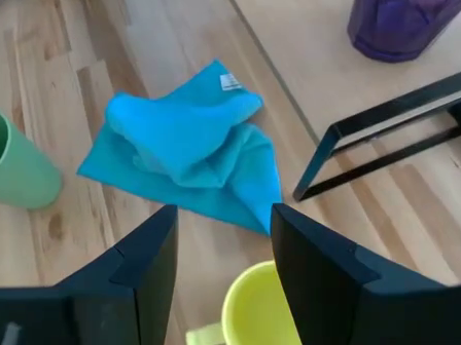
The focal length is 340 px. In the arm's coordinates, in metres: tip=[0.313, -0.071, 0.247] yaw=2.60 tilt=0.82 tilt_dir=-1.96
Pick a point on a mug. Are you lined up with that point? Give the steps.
Mug: pixel (257, 304)
Spot straight below the gripper: (246, 278)
Offset right in the picture ≈ 0.007 m
Offset up in the picture ≈ -0.018 m
Picture right, in the arm's axes = (cos(yaw), sin(yaw)) = (cos(2.60), sin(2.60)) = (-0.857, 0.516)
Picture up, in the arm's axes = (-sin(yaw), cos(yaw)) = (-0.516, -0.857)
Move = offset right × picture right + offset up × picture up = 0.007 × (-0.857, 0.516) + (-0.018) × (-0.516, -0.857) = (0.003, 0.019) m
Goal = tip + move = (0.313, -0.071) + (0.003, 0.019) = (0.316, -0.052) m
Distance to move = √(0.003² + 0.019²) = 0.019 m
Lined up (within 0.02 m)? 0.019 < 0.02, so yes
